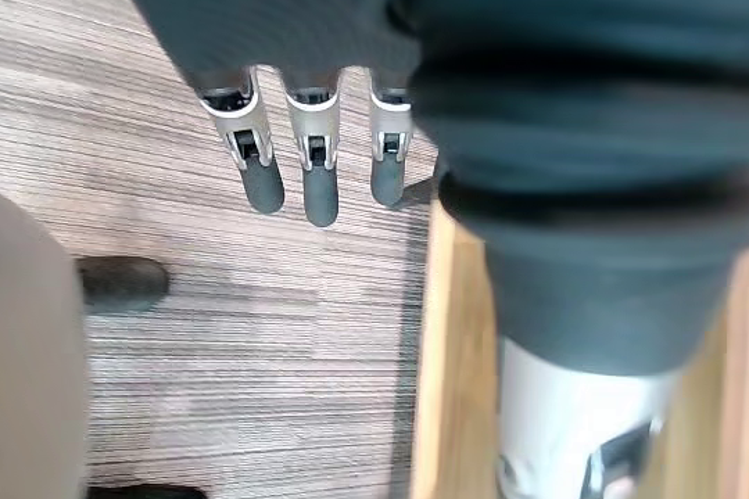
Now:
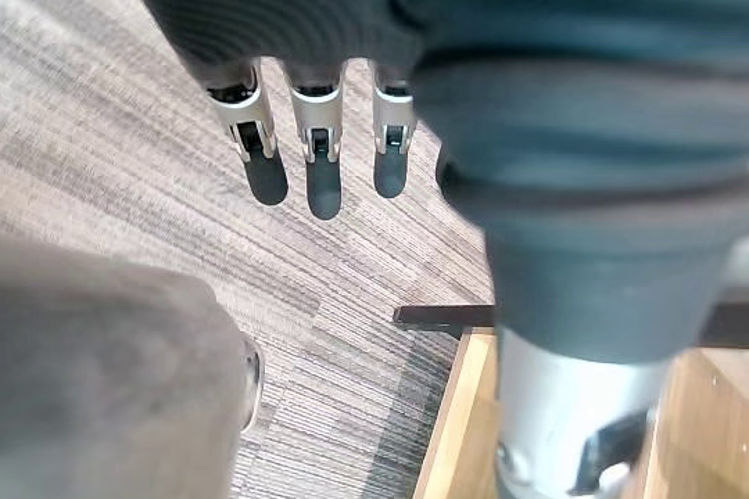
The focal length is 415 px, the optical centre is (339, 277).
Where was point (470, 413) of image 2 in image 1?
[443, 255]
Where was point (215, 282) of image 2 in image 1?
[243, 220]
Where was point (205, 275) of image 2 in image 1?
[235, 218]
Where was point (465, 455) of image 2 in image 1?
[444, 283]
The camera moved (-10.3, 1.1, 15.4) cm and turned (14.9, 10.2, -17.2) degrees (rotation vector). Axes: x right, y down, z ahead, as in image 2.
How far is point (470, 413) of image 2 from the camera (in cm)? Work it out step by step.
In image 1: (443, 255)
Lens distortion: small
With the camera's turn undone = (443, 255) rotated by (-14.9, -10.2, 17.2) degrees = (355, 383)
Shift in x = 355 − 470 = -115 px
Pixels from centre = 355 − 339 = 16 px
Depth = (focal length × move right − pixels from centre × move ahead) ÷ shift = (415 × (-10.3) − 16 × 15.4) ÷ (-115) = (-4274.5 − 246.4) ÷ (-115) = -4520.9 ÷ (-115) = 39.3 cm
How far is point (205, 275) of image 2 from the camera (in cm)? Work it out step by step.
In image 1: (235, 218)
Lens distortion: small
With the camera's turn undone = (235, 218) rotated by (-14.9, -10.2, 17.2) degrees = (162, 284)
Shift in x = 162 − 205 = -43 px
Pixels from centre = 162 − 339 = -177 px
Depth = (focal length × move right − pixels from centre × move ahead) ÷ shift = (415 × (-10.3) − (-177) × 15.4) ÷ (-43) = (-4274.5 − (-2725.8)) ÷ (-43) = -1548.7 ÷ (-43) = 36.0 cm
